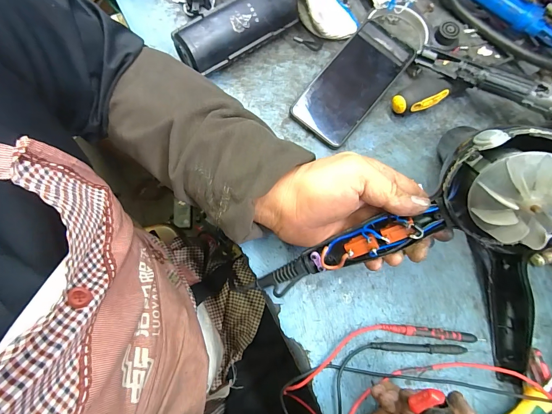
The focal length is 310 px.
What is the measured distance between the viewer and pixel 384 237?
267 mm

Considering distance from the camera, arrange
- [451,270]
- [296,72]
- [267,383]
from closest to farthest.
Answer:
[451,270]
[296,72]
[267,383]

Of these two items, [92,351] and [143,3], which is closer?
[92,351]

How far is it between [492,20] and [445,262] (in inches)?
13.64

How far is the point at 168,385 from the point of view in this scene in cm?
32.6

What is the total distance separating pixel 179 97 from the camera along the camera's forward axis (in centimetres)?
28.3

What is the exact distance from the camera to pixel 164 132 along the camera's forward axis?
0.28 meters

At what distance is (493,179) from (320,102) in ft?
0.69

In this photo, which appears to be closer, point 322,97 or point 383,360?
point 383,360

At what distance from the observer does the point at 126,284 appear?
0.28 m

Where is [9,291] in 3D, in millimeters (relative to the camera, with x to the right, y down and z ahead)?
(-149, 47, 165)

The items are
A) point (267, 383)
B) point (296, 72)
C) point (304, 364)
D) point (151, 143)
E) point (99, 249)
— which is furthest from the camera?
point (267, 383)

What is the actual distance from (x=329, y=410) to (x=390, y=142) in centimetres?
30.4

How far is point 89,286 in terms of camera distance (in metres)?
0.22

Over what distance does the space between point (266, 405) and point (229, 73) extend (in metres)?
0.47

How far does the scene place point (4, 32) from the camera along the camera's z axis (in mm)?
187

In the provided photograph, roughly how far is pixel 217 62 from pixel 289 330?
0.31 m

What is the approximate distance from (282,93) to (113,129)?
0.665 ft

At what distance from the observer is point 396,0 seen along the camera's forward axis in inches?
16.59

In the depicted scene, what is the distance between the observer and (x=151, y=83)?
28.6cm

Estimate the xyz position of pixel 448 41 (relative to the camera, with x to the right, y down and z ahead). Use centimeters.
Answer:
(22.4, -21.5, 41.9)

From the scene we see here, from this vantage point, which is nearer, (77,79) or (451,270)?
(77,79)

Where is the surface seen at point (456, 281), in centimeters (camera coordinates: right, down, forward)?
(19.8, 8.2, 35.6)
